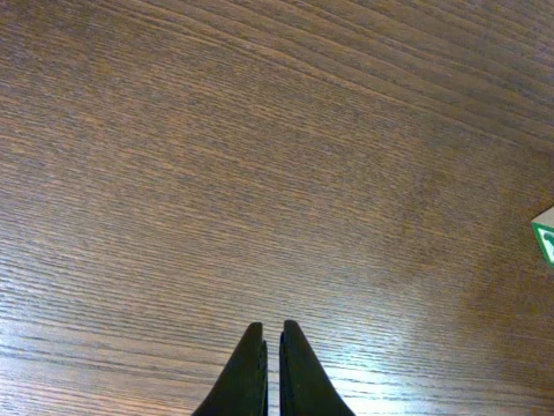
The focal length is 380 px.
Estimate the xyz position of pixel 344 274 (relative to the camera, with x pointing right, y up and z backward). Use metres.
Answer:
(0.034, -0.033, -0.189)

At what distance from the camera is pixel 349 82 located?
0.170 m

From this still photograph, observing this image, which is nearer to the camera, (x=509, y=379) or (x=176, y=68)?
(x=176, y=68)

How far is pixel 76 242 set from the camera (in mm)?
170

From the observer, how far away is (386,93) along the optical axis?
17.3cm

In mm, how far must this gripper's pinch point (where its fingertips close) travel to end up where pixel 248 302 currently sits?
93

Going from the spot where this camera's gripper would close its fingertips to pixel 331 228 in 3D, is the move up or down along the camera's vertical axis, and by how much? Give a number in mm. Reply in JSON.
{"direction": "up", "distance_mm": 24}

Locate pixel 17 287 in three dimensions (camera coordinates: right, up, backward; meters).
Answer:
(-0.120, -0.037, -0.171)

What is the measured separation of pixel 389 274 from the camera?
192 mm

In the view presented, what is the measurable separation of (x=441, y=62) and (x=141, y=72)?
0.445 ft

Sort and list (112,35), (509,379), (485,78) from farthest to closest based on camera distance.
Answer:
(509,379), (485,78), (112,35)

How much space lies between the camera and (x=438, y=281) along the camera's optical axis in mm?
196

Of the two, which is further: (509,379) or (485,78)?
(509,379)

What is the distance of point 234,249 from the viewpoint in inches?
7.07

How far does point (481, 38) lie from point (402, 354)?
163mm

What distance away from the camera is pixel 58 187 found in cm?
16.5

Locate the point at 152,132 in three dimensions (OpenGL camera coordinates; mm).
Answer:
(-55, 33, -165)

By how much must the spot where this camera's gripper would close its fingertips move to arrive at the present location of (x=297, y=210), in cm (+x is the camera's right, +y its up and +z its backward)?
(1.0, 3.3, -8.4)

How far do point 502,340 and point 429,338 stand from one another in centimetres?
4.4

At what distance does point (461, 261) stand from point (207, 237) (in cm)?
13.1

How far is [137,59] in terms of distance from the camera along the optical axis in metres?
0.158

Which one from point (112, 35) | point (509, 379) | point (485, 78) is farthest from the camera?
point (509, 379)

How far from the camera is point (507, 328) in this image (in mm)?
207

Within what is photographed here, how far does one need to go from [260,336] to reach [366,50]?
0.138 metres

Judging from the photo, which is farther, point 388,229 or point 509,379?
point 509,379

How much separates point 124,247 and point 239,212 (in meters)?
0.056

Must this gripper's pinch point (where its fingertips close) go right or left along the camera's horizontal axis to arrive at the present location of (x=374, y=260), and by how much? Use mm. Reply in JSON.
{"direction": "right", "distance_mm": 50}
